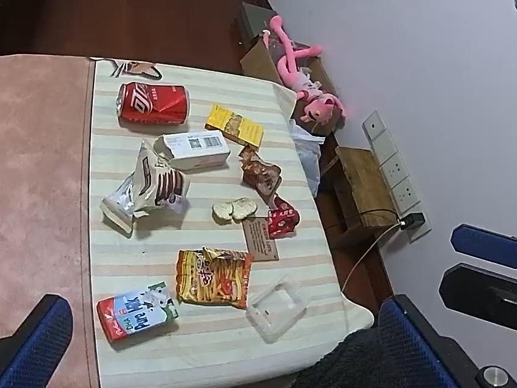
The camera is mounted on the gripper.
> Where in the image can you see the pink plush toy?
(301, 80)
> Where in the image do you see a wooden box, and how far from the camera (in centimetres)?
(364, 187), 103.3 cm
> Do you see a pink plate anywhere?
No
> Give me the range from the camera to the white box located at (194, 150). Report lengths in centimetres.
56.0 cm
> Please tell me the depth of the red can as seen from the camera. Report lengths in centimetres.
55.4 cm
